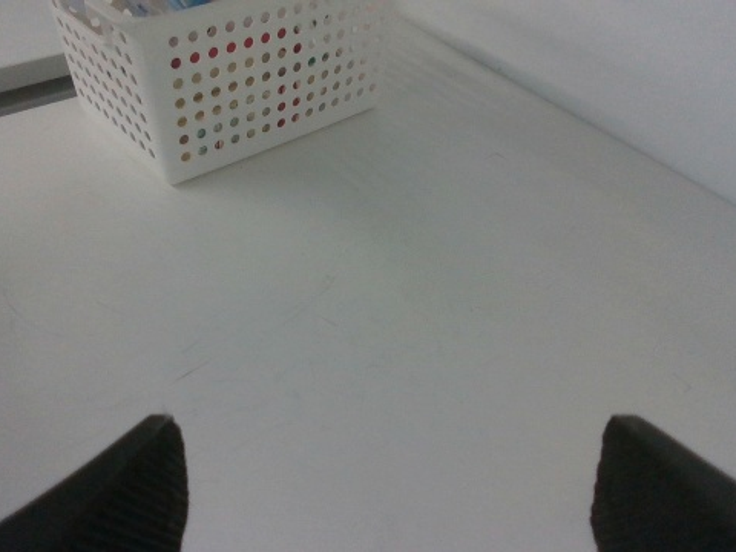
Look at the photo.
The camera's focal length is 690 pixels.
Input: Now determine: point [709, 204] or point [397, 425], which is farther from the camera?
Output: Point [709, 204].
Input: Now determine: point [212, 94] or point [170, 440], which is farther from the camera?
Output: Point [212, 94].
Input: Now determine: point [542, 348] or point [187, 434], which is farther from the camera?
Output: Point [542, 348].
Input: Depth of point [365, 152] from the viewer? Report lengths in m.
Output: About 0.644 metres.
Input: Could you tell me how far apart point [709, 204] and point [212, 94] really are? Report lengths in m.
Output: About 0.431 metres.
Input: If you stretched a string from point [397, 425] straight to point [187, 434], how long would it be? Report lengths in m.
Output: About 0.125 metres.
